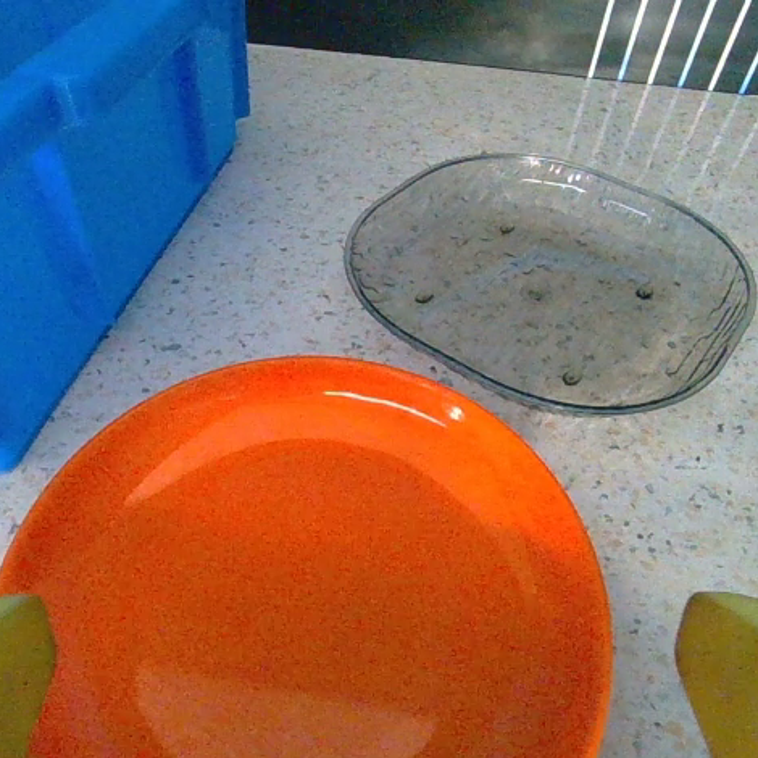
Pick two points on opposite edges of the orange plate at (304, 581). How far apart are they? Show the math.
Actual size ~ 15.0 cm
Edges: (4, 565), (599, 565)
Size in pixels = 599 - 4 = 595 px
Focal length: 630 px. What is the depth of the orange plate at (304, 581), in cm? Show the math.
Depth = focal length * actual size / size in pixels = 630 * 15.0 / 595 = 15.9 cm
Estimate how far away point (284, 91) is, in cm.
37.5
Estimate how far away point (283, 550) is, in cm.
17.7
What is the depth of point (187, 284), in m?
0.26
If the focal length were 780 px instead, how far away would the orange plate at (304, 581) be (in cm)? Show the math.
Depth = focal length * actual size / size in pixels = 780 * 15.0 / 595 = 19.7 cm
